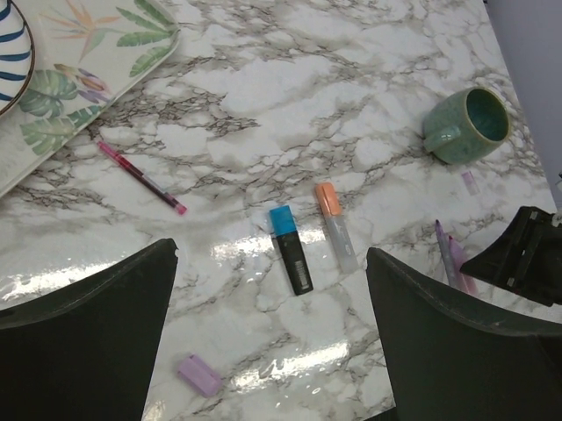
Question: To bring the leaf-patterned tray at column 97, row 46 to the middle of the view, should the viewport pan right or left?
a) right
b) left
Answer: b)

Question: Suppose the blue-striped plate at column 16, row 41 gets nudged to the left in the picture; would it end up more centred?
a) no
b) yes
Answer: a)

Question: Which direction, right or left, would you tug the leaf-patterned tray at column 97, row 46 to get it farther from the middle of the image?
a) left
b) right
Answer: a)

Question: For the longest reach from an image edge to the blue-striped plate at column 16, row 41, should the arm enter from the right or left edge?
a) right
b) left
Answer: a)

